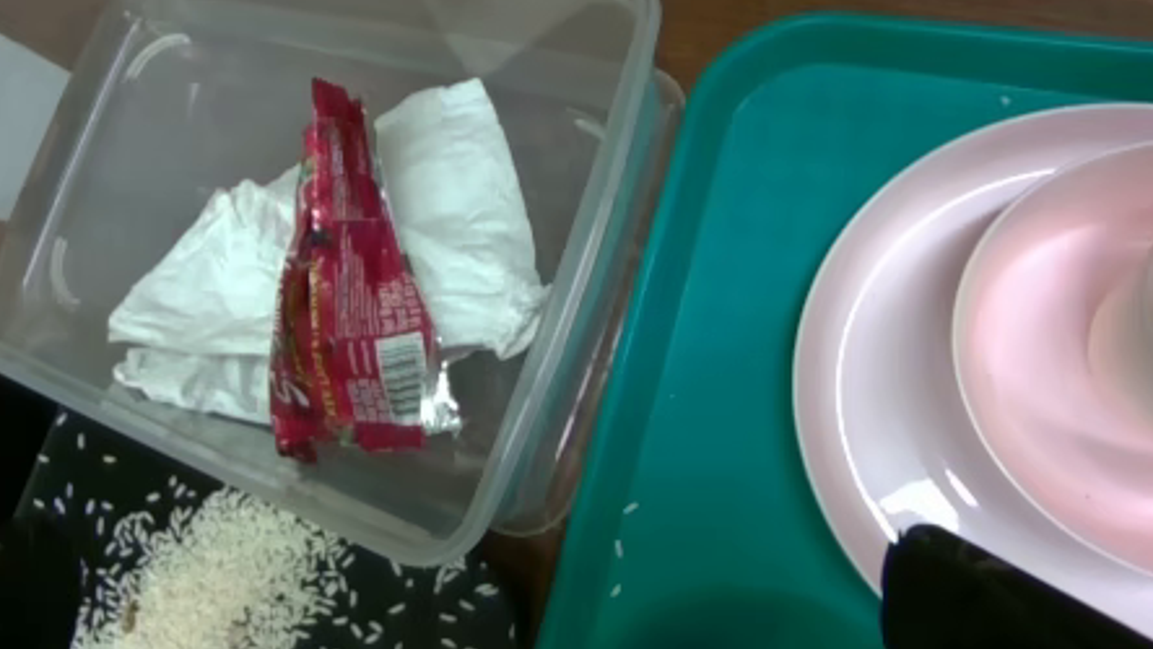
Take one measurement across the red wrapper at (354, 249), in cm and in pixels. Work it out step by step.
Actual size ≈ 12.3 cm
Edges: (354, 102), (354, 442)
Size in pixels = 442 − 102 = 340 px
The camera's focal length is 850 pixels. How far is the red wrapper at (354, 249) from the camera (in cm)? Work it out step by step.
Distance from the camera = focal length × actual size ÷ size in pixels = 850 × 12.3 ÷ 340 = 30.8 cm
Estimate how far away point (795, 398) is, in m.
0.275
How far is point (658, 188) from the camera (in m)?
0.327
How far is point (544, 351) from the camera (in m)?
0.227
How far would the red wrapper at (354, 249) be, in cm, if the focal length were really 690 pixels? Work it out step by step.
Distance from the camera = focal length × actual size ÷ size in pixels = 690 × 12.3 ÷ 340 = 25.0 cm
